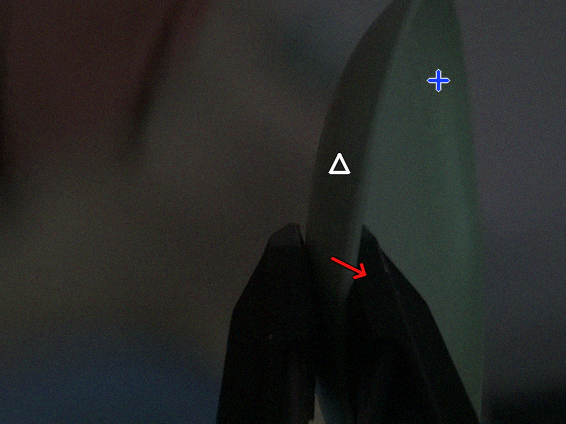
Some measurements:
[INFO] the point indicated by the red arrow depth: 0.07m
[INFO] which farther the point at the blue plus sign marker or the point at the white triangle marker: the point at the blue plus sign marker
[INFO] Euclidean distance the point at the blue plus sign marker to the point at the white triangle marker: 0.13m
